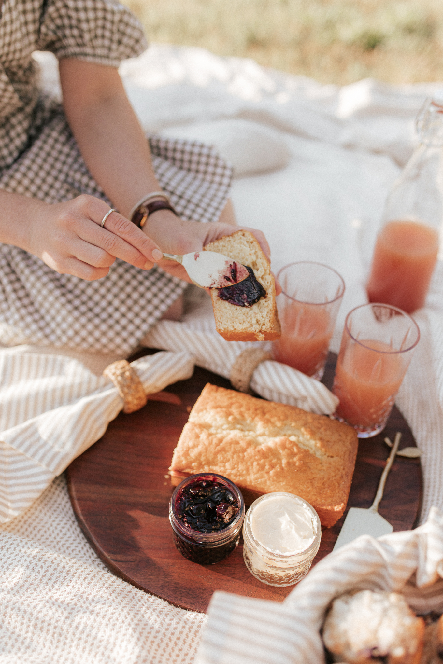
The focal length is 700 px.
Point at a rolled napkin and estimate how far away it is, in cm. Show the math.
Location: (228, 356)
Endpoints: (157, 324), (335, 406)
Apparent size = sqrt((335 - 157)^2 + (406 - 324)^2) = 196 px
Actual size ≈ 21.9 cm
Distance from the camera = focal length * actual size / apparent size = 700 * 21.9 / 196 = 78.2 cm
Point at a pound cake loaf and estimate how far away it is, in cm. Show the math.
Location: (267, 449)
Endpoints: (185, 425), (351, 473)
Apparent size = sqrt((351 - 185)^2 + (473 - 425)^2) = 173 px
Actual size ≈ 16.3 cm
Distance from the camera = focal length * actual size / apparent size = 700 * 16.3 / 173 = 66.0 cm
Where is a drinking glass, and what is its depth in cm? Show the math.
Location: (372, 365)
Endpoints: (359, 437), (386, 305)
Apparent size = sqrt((386 - 359)^2 + (437 - 305)^2) = 135 px
Actual size ≈ 13.7 cm
Distance from the camera = focal length * actual size / apparent size = 700 * 13.7 / 135 = 71.0 cm
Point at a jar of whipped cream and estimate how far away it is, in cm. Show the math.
Location: (280, 538)
Endpoints: (276, 585), (285, 492)
Apparent size = sqrt((285 - 276)^2 + (585 - 492)^2) = 93 px
Actual size ≈ 7.9 cm
Distance from the camera = focal length * actual size / apparent size = 700 * 7.9 / 93 = 59.5 cm
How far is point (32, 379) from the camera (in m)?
0.77
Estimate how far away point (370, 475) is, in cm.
71.0
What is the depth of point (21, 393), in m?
0.75
